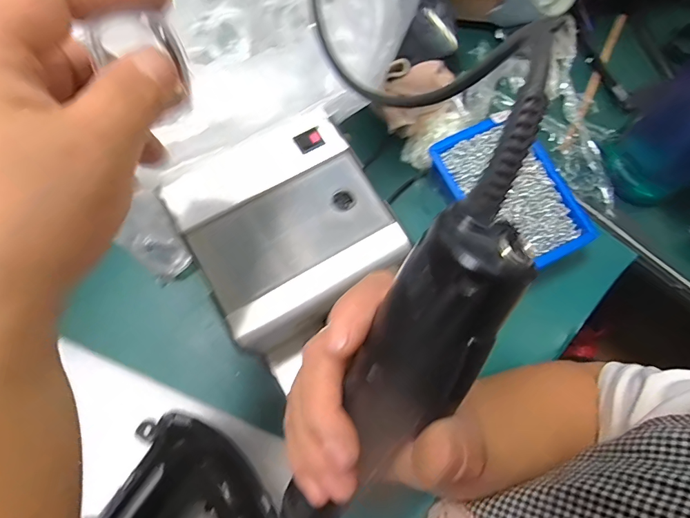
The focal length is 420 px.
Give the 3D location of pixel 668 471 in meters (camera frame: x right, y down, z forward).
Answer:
(0.165, 0.108, 0.201)

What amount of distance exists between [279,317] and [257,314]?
0.042 feet

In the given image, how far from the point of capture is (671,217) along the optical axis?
0.40m

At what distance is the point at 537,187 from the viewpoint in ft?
1.21

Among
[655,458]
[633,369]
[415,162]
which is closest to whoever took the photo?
[655,458]

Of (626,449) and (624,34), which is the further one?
(624,34)

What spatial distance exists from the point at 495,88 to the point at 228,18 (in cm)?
28.3

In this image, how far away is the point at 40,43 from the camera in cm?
14.6

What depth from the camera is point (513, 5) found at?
0.42m

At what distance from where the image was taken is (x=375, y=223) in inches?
10.48

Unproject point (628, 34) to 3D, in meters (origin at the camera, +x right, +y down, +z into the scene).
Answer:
(0.333, -0.262, 0.465)

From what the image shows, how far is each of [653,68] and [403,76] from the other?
305 mm

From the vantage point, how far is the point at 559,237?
1.206 ft

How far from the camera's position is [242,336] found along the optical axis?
248 mm

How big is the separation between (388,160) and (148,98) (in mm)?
293

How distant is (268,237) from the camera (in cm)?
26.5

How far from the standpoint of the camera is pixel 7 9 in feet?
0.44

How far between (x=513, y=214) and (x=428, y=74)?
167 millimetres

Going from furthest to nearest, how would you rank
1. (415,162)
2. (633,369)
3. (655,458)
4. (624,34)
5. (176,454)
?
(624,34) → (415,162) → (176,454) → (633,369) → (655,458)

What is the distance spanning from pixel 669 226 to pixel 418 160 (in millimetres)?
267

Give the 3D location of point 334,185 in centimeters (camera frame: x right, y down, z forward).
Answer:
(-0.6, -4.8, 27.0)

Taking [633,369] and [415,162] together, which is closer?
[633,369]

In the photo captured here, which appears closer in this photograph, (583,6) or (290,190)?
(290,190)
